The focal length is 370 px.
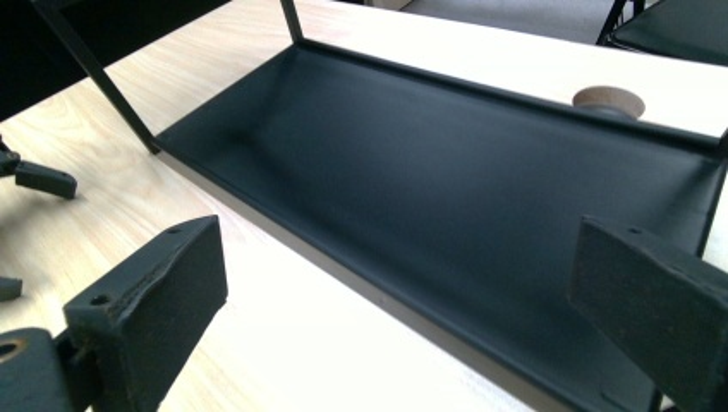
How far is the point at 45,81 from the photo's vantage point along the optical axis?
108.7cm

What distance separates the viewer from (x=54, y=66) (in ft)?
3.558

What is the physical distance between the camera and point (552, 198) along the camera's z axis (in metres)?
0.232

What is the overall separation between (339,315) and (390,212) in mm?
74

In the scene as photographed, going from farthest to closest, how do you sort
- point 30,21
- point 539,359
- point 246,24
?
1. point 30,21
2. point 246,24
3. point 539,359

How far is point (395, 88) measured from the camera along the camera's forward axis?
1.111ft

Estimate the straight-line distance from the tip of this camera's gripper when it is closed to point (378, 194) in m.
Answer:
0.139

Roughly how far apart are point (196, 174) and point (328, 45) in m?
0.197

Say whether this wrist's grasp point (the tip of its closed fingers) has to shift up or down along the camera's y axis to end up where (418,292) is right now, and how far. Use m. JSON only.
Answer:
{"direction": "down", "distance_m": 0.040}

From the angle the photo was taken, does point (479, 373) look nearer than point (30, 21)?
Yes

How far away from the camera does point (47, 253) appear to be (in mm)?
264

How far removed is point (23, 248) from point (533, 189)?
361mm

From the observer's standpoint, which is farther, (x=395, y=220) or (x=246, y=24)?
(x=246, y=24)

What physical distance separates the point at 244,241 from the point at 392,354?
0.121 metres

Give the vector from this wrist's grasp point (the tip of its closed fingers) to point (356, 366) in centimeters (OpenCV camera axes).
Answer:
(-1.2, 7.1, 6.8)

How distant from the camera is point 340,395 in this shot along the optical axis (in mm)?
172

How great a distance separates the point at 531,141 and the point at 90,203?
342mm

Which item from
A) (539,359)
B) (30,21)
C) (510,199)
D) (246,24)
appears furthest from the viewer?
(30,21)

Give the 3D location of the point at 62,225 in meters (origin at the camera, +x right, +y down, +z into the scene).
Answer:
(-0.228, 0.015, 0.281)

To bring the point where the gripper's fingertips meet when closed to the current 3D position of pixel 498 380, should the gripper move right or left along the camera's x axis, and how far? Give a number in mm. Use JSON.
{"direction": "right", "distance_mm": 55}

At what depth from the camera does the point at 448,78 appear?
0.326m

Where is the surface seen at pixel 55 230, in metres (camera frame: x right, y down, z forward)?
(-0.231, 0.019, 0.278)

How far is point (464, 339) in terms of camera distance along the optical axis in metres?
0.183

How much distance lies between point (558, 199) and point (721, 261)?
0.082m

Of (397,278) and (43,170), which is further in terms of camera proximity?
(43,170)

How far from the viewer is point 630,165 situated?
0.241 meters

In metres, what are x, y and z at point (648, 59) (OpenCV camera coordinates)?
(0.247, -0.127, 0.322)
